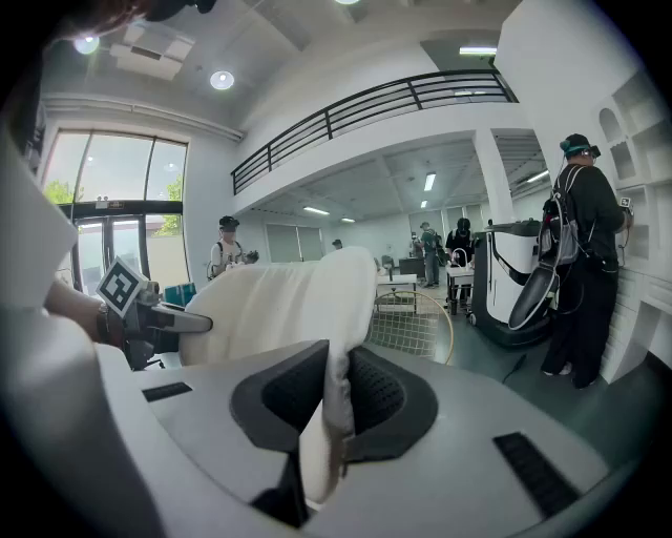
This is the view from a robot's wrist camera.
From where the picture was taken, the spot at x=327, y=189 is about 3.98 m away.
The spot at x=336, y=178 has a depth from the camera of 3.31 m.
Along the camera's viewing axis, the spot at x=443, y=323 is 1.68 m out.
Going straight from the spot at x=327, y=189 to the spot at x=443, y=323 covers 3.88 m.
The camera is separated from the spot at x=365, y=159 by 2.20 m.
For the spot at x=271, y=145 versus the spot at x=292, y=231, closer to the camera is the spot at x=271, y=145.
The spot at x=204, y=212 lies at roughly 3.23 m from the camera.
